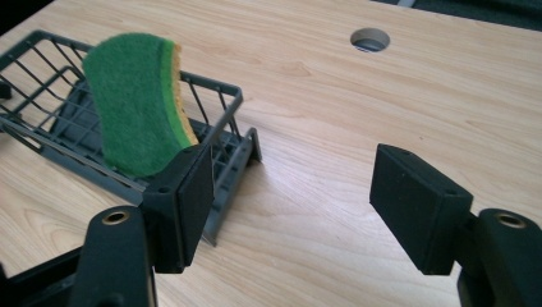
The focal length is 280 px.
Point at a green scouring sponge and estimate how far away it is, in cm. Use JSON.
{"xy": [131, 65], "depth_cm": 19.1}
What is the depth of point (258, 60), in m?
0.359
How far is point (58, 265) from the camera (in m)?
0.062
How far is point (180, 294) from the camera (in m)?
0.222
